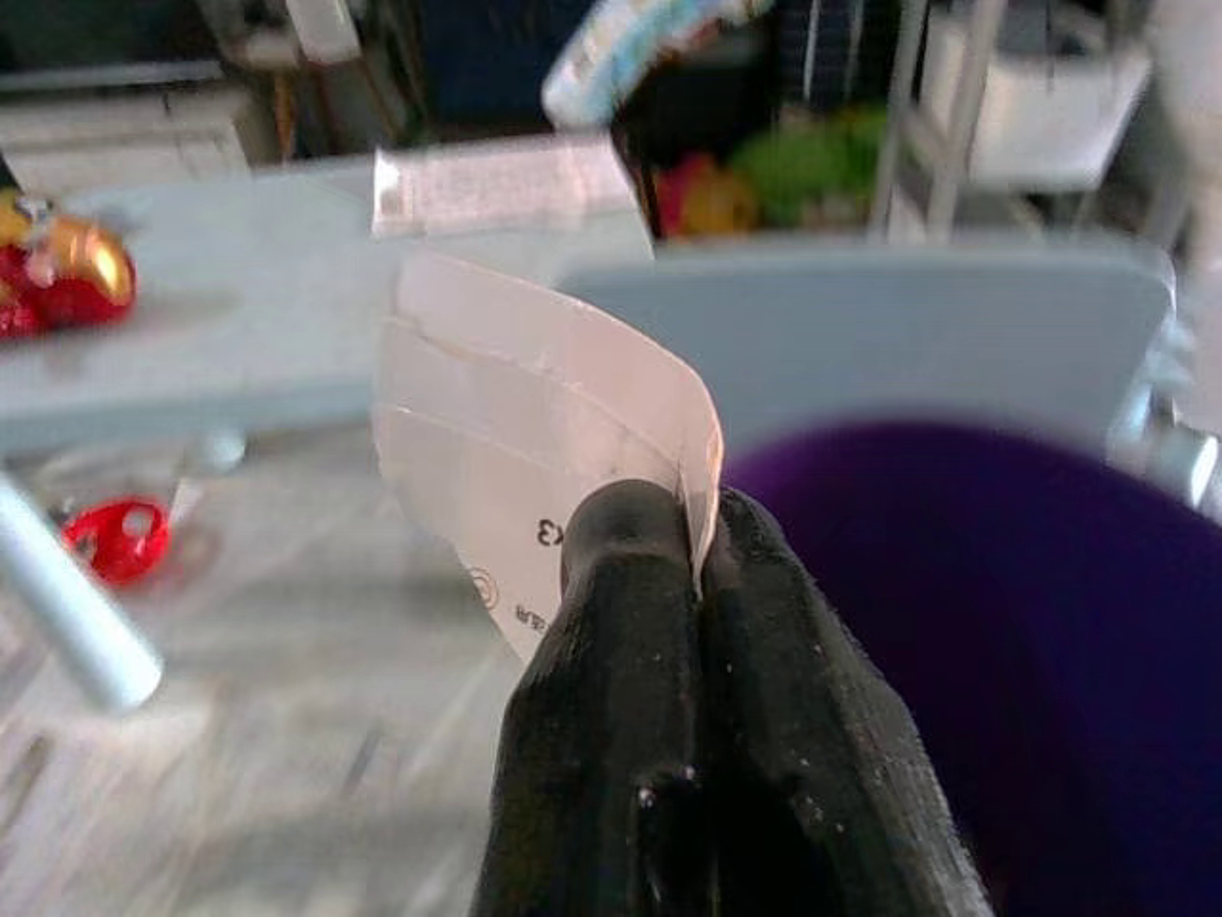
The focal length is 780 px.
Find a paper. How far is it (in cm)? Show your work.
Pixel: (506, 182)
Edge pixels: (376, 193), (625, 174)
Size in pixels = √((625 - 376)² + (193 - 174)²) = 250 px
Real size ≈ 32.0 cm
Depth = focal length × real size / size in pixels = 780 × 32.0 / 250 = 99.8 cm
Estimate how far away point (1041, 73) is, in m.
1.100
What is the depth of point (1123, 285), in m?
0.472
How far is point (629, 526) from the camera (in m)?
0.081
